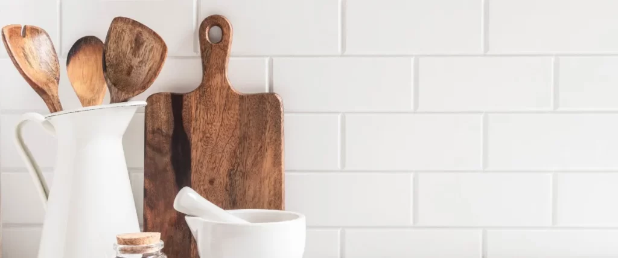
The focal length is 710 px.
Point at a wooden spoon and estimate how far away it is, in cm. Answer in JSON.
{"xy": [131, 58], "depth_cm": 92.7}
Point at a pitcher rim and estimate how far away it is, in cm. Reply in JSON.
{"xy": [99, 107], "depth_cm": 87.8}
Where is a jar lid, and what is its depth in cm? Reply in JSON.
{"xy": [138, 243], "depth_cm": 81.6}
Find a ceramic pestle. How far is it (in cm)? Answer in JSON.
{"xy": [202, 207], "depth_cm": 86.9}
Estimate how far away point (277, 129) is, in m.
1.012
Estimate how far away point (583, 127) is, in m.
1.035
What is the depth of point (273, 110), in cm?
101.1
